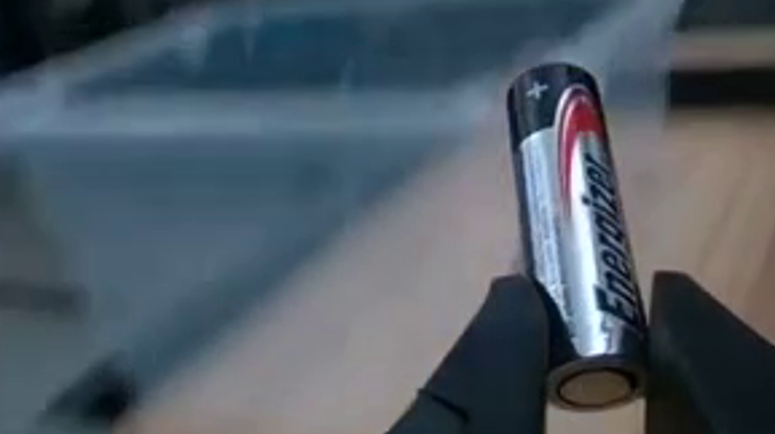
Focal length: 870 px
The silvery battery is approximately 12 mm in width.
